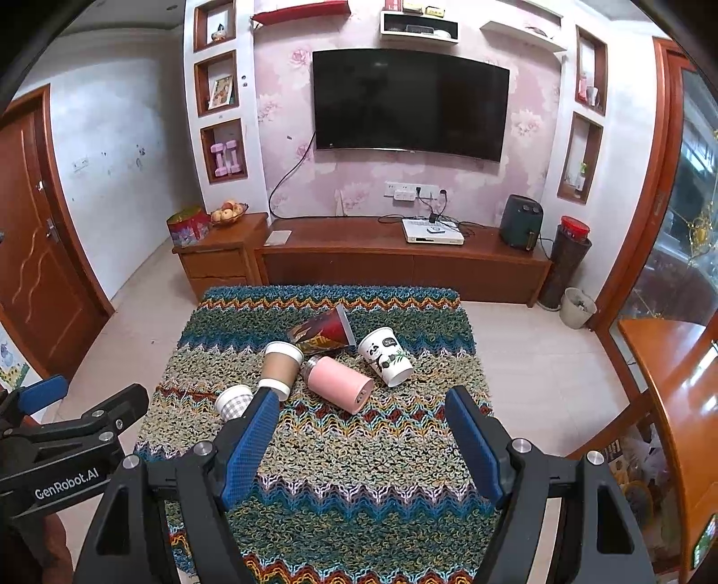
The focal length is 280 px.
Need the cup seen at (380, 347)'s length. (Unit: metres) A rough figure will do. 0.10 m
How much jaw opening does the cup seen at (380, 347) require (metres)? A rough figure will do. 0.06 m
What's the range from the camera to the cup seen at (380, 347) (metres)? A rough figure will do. 0.46 m
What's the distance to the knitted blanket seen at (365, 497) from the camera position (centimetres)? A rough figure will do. 33 cm
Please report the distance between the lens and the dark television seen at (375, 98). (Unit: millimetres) 1119 mm
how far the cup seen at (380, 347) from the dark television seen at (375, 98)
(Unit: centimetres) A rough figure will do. 137 cm
